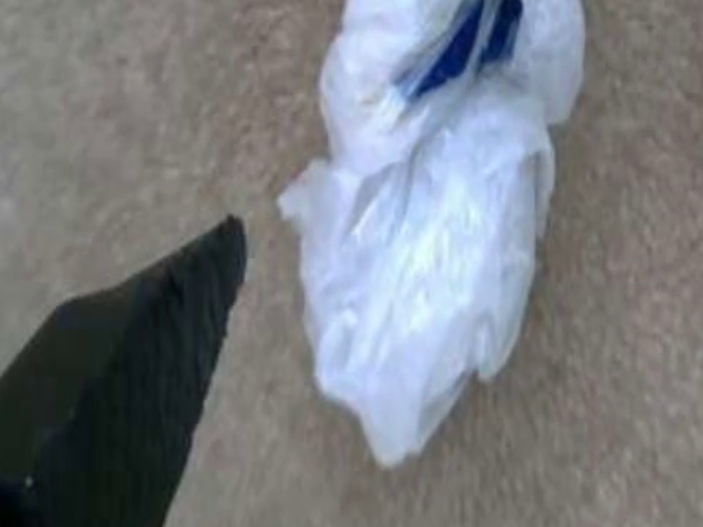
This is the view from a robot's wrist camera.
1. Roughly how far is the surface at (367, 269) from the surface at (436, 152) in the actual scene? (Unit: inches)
1.1 in
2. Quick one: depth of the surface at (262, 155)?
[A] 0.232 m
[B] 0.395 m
[A] 0.232 m
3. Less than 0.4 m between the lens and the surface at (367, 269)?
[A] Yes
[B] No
[A] Yes
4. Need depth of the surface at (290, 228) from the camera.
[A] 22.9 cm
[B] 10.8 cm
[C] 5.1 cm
[A] 22.9 cm
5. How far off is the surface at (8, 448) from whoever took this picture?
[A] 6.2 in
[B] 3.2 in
[B] 3.2 in
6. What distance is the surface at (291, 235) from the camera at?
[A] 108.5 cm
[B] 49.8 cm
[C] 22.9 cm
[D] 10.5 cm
[C] 22.9 cm
